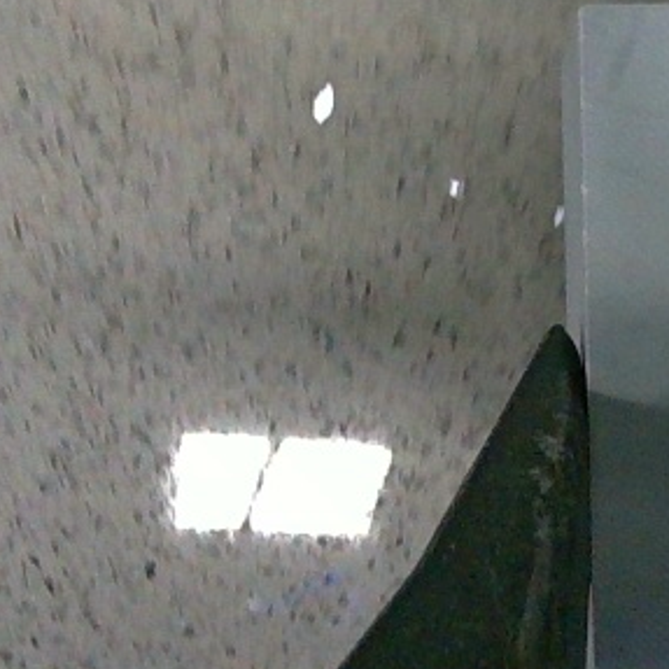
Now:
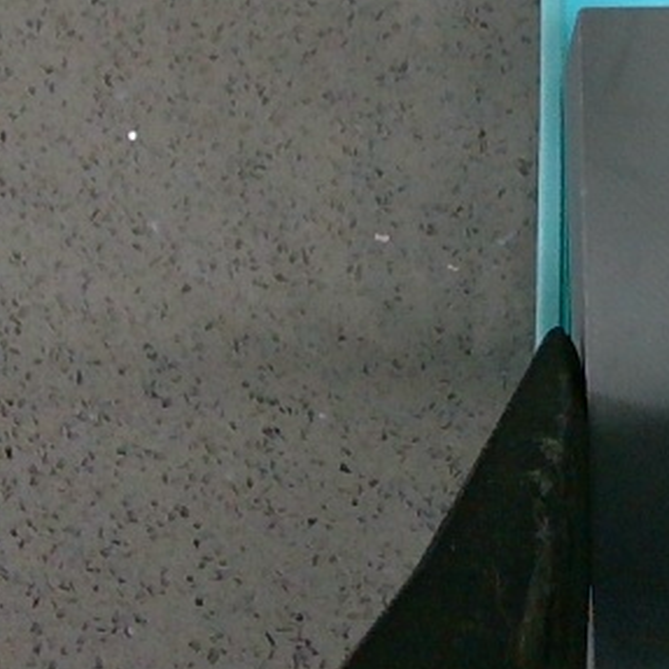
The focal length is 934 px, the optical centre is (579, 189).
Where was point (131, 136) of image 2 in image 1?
out of view
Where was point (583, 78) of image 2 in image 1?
moved
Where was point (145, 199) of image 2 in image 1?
out of view
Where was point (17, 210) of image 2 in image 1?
out of view
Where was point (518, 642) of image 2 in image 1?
on the gripper
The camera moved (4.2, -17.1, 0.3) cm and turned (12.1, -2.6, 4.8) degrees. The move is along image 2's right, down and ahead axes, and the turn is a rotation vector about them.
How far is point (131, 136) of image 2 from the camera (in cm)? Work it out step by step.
Same point in image 1: out of view, so can't triangulate
Depth ≈ 26.8 cm
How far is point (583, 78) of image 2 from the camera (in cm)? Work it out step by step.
Same point in image 1: it moved, so can't triangulate
Depth ≈ 8.8 cm
